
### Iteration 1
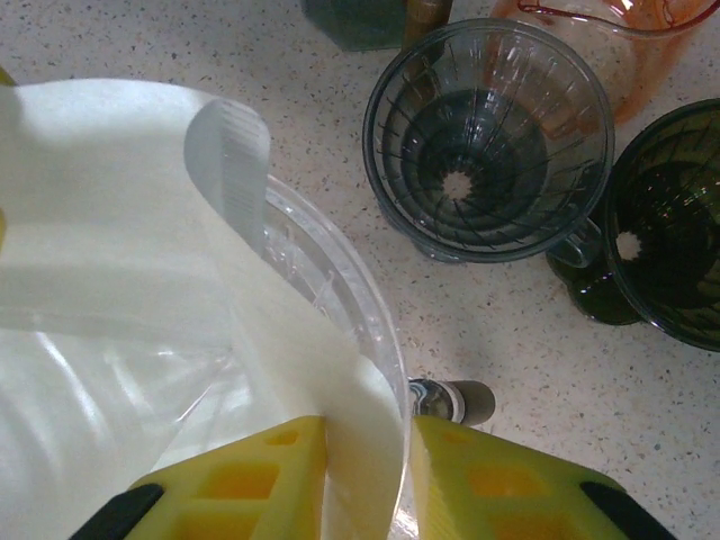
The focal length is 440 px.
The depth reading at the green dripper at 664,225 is 242 millimetres.
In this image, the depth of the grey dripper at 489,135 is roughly 234 millimetres.

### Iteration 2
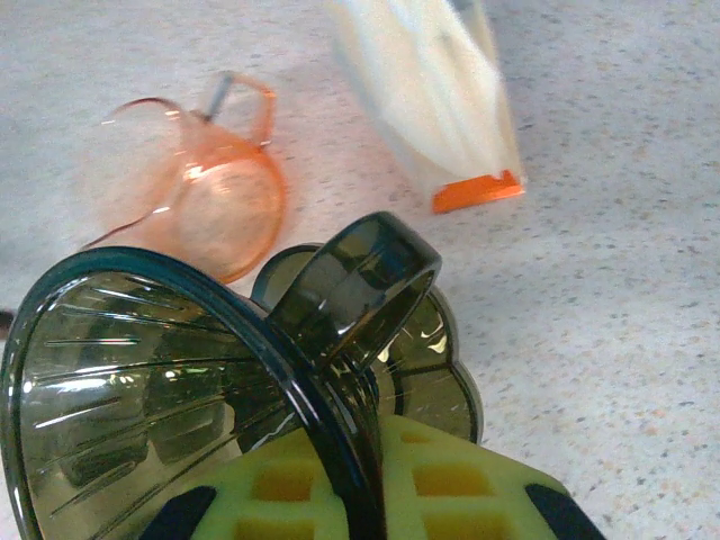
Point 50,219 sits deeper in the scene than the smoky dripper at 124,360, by 245 millimetres.
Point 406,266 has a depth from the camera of 78 millimetres.
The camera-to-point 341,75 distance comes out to 301 millimetres.

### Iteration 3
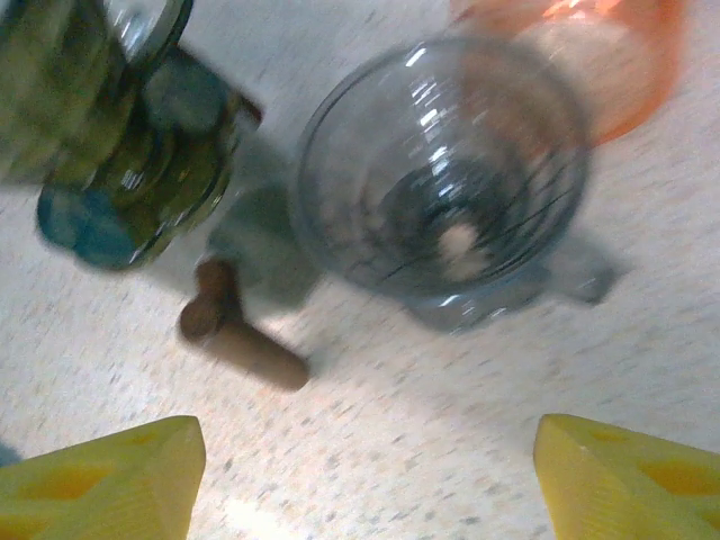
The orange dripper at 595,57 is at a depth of 234 millimetres.
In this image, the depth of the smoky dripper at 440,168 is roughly 200 millimetres.
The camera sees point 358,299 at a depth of 235 millimetres.
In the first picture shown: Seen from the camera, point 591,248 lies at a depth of 191 millimetres.
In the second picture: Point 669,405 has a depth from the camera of 203 millimetres.
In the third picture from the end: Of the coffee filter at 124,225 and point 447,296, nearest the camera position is the coffee filter at 124,225.
